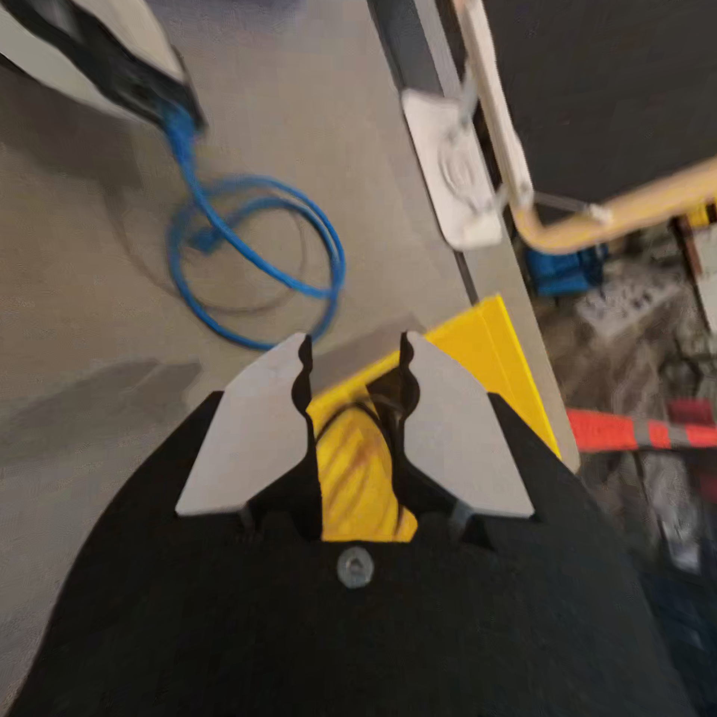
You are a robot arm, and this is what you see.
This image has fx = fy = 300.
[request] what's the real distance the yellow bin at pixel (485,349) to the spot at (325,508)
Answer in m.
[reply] It's about 0.248 metres.
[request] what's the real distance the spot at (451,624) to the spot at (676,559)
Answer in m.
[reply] It's about 4.284 metres.
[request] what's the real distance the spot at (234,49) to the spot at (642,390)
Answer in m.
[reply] It's about 3.873 metres.
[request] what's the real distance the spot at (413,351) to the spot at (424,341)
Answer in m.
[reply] It's about 0.009 metres.
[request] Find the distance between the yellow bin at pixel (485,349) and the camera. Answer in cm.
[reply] It's 35.5 centimetres away.
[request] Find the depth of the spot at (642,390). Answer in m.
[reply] The spot at (642,390) sits about 2.872 metres away.
